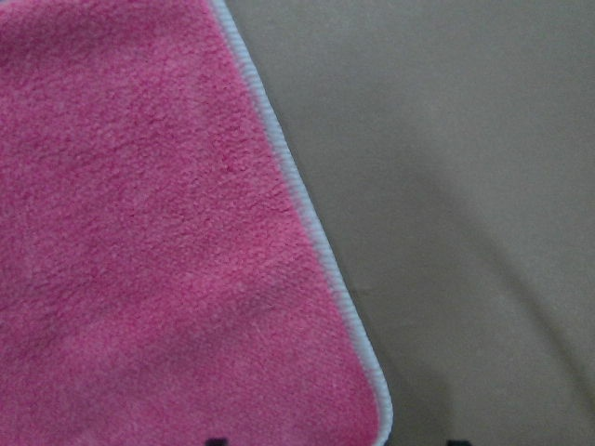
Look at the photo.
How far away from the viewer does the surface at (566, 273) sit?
Somewhere near 16.0cm.
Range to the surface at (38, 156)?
16.8cm, roughly.
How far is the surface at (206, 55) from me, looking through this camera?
Approximately 16.6cm.
